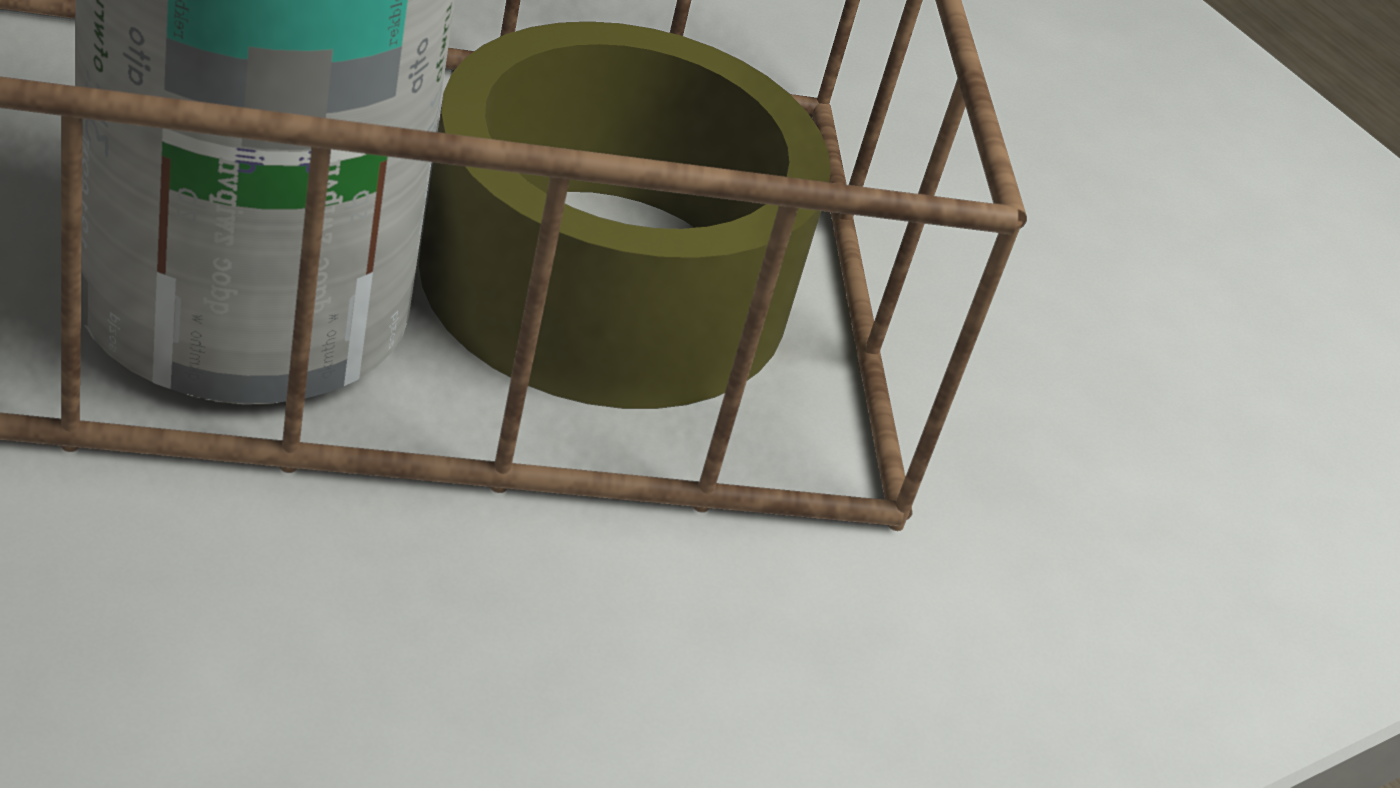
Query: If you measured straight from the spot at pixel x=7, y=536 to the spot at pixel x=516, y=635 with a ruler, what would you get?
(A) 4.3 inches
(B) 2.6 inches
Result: (A)
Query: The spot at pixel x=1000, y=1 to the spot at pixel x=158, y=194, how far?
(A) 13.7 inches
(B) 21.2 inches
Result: (A)
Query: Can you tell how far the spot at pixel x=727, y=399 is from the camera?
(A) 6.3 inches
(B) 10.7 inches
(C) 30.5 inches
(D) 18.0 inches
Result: (D)
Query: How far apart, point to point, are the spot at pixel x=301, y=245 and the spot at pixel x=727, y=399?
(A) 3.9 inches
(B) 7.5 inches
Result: (A)
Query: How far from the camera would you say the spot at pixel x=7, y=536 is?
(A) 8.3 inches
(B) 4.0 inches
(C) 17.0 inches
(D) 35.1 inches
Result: (C)
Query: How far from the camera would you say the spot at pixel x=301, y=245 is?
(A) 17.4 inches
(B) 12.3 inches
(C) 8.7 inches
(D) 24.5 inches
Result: (A)
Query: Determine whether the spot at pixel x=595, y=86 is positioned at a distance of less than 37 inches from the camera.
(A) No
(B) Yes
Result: (B)
